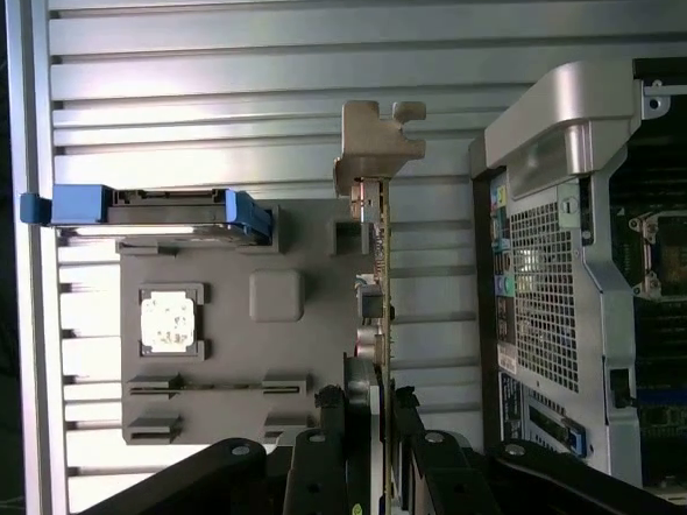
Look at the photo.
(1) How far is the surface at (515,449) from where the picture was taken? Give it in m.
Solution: about 0.102 metres
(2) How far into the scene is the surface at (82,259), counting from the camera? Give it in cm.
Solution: about 39.9 centimetres
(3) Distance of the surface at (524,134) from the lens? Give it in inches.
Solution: about 11.1 inches
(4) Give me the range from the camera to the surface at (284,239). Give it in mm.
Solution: about 380 millimetres
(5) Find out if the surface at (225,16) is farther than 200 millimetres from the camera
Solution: yes
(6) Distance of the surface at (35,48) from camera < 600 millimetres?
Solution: yes
